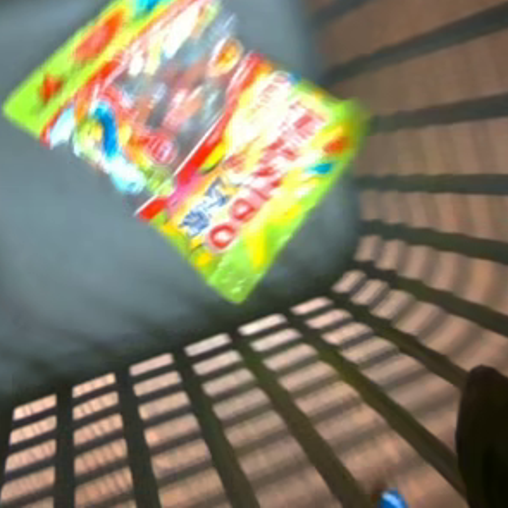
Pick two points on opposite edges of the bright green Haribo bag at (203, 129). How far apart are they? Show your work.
True size ≈ 18.1 cm
Opposite edges: (95, 21), (298, 224)
Apparent size = √((298 − 95)² + (224 − 21)²) = 287 px
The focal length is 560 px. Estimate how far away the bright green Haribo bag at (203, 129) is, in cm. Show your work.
Depth = focal length × true size / apparent size = 560 × 18.1 / 287 = 35.3 cm
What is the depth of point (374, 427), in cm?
23.0
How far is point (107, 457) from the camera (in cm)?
26.6
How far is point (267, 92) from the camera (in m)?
0.355
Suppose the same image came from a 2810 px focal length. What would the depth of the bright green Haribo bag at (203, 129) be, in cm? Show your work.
Depth = focal length × true size / apparent size = 2810 × 18.1 / 287 = 177.2 cm
